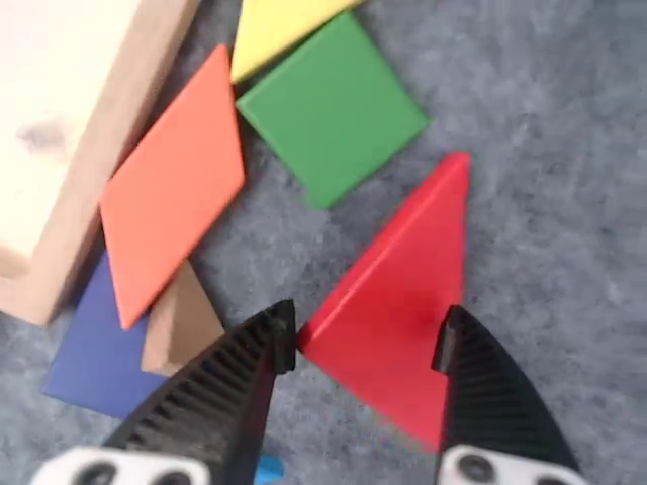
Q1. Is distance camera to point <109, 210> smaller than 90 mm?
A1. no

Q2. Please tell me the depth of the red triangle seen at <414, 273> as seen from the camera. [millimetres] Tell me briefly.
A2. Approximately 126 mm.

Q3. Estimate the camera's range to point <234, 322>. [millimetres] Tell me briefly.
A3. It's roughly 138 mm from the lens.

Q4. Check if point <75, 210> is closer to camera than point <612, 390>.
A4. yes

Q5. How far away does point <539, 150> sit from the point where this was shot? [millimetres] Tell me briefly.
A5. Close to 129 mm.

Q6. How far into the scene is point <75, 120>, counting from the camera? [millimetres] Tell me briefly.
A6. Depth: 121 mm.

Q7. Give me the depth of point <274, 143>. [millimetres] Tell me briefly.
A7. 116 mm or so.

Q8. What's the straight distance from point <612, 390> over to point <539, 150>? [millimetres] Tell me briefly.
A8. Just about 81 mm.

